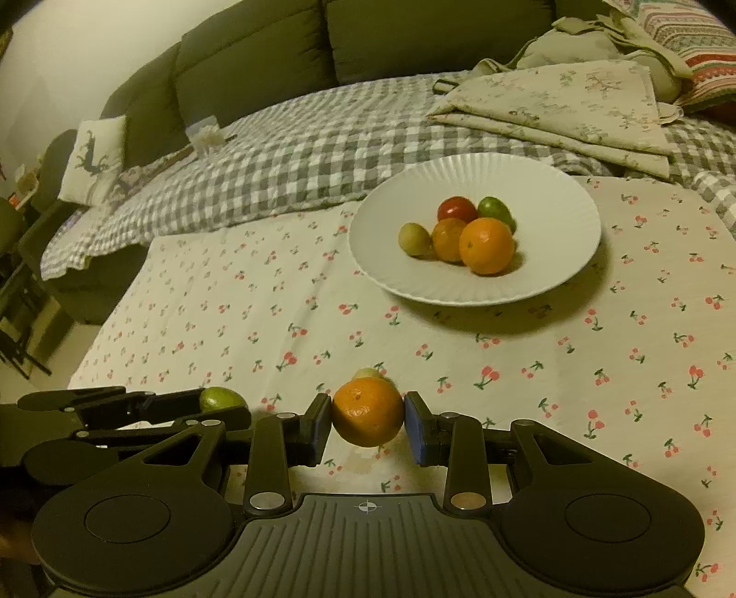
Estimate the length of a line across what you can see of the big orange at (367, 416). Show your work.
Actual size ≈ 2.8 cm
Edge pixels: (367, 377), (367, 446)
Size in pixels = 446 − 377 = 69 px
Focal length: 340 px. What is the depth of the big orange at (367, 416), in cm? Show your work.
Depth = focal length × actual size ÷ size in pixels = 340 × 2.8 ÷ 69 = 13.8 cm
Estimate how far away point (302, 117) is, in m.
0.55
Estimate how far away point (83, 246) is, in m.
0.68
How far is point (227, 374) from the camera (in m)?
0.28
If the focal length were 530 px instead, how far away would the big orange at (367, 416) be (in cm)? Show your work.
Depth = focal length × actual size ÷ size in pixels = 530 × 2.8 ÷ 69 = 21.5 cm
